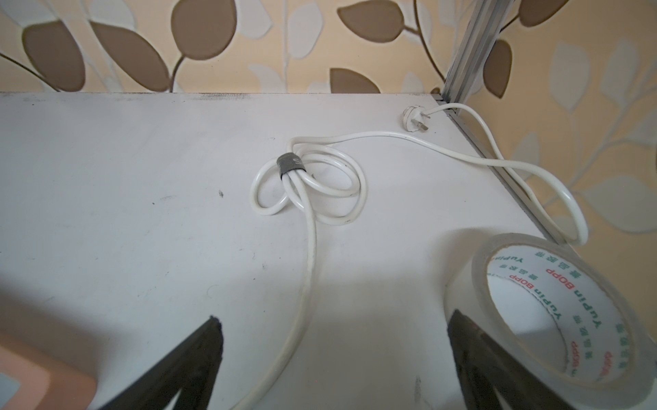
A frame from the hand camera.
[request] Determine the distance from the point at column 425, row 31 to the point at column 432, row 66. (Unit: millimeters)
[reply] Roughly 58 millimeters.
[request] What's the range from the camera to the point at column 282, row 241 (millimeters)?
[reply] 206 millimeters, roughly.
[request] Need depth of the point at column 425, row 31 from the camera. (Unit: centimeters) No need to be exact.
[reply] Somewhere near 40 centimeters.
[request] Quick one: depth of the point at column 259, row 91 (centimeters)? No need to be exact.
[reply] Its depth is about 42 centimeters.
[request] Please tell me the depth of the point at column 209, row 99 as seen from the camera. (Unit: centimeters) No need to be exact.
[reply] I'd estimate 38 centimeters.
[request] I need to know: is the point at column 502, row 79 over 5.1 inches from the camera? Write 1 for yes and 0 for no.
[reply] 1
